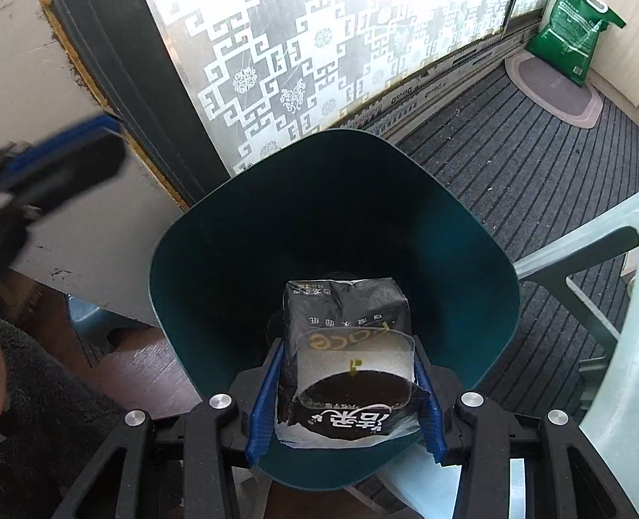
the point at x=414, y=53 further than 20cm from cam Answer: yes
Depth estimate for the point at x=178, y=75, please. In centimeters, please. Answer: It's about 19.8cm away.
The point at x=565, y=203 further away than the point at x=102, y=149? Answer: yes
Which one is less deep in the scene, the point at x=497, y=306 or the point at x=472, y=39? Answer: The point at x=497, y=306.
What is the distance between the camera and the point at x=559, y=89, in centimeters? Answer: I'd estimate 64.9cm.
